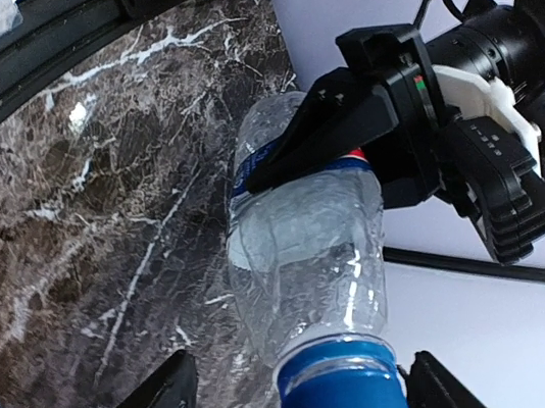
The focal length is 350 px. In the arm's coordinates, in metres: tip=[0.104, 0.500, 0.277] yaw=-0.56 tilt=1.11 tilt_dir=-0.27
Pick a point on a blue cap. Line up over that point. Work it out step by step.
Blue cap: at (346, 399)
Where the gripper would land: (13, 231)
Error right in the picture ≈ -0.021 m (measured in the arm's xy plane; from this camera angle, the point appears right of the landing spot)
Error up in the picture ≈ 0.015 m (measured in the arm's xy plane; from this camera angle, the point appears below the landing spot)
Picture right, in the arm's axes = (cos(yaw), sin(yaw)) = (cos(-0.56), sin(-0.56)) = (0.847, -0.531)
Picture up, in the arm's axes = (-sin(yaw), cos(yaw)) = (0.531, 0.847)
Move = error right × picture right + error up × picture up = -0.021 × (0.847, -0.531) + 0.015 × (0.531, 0.847) = (-0.010, 0.024) m
New position = tip + move = (0.104, 0.500) + (-0.010, 0.024) = (0.094, 0.524) m
Distance to move = √((-0.010)² + 0.024²) = 0.026 m
Already lined up (within 0.02 m)? 0.026 ≥ 0.02, so no
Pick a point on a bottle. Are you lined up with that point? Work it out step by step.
Bottle: at (305, 261)
Where the gripper would land: (13, 231)
Error right in the picture ≈ 0.012 m
Error up in the picture ≈ 0.029 m (measured in the arm's xy plane; from this camera angle, the point appears below the landing spot)
Picture right, in the arm's axes = (cos(yaw), sin(yaw)) = (cos(-0.56), sin(-0.56)) = (0.847, -0.531)
Picture up, in the arm's axes = (-sin(yaw), cos(yaw)) = (0.531, 0.847)
Move = error right × picture right + error up × picture up = 0.012 × (0.847, -0.531) + 0.029 × (0.531, 0.847) = (0.026, 0.018) m
New position = tip + move = (0.104, 0.500) + (0.026, 0.018) = (0.130, 0.518) m
Distance to move = √(0.026² + 0.018²) = 0.032 m
Lined up (within 0.02 m)? 0.032 ≥ 0.02, so no
